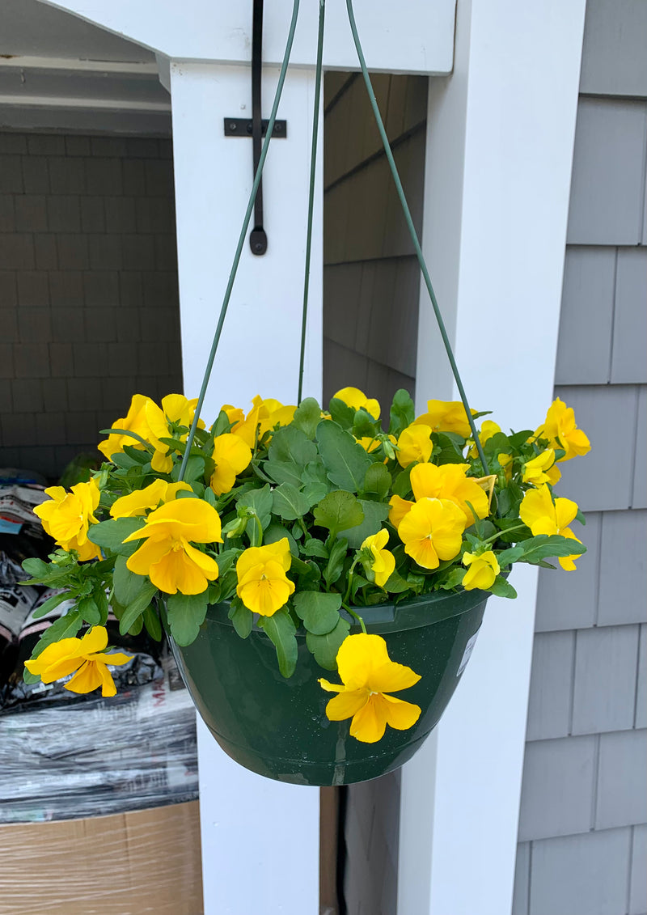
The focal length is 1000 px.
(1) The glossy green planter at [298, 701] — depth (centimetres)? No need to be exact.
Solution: 77 centimetres
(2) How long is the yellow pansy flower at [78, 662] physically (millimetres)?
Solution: 80 millimetres
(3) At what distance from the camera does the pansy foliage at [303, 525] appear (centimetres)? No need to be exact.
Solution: 76 centimetres
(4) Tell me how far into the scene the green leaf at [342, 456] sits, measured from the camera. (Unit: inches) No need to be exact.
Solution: 31 inches
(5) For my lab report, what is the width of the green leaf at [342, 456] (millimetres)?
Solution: 32 millimetres
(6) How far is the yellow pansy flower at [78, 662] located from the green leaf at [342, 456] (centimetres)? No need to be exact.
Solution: 26 centimetres
